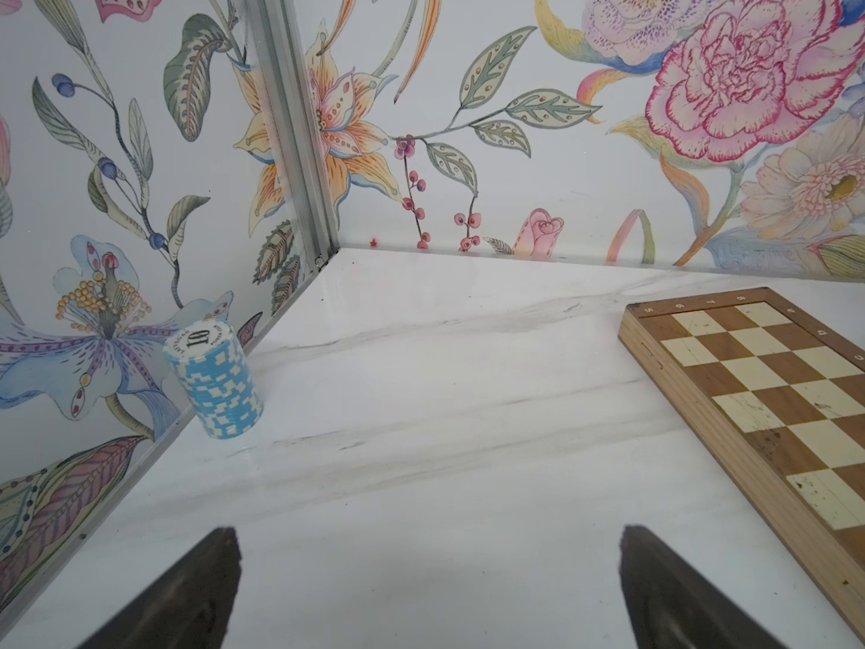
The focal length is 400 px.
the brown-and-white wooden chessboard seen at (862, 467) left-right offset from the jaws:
right 0.215 m
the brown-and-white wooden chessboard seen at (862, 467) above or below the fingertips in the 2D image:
above
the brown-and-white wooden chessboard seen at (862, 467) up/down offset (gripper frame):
down 0.057 m
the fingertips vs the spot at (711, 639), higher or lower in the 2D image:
higher
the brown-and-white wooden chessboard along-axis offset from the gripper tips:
0.080 m
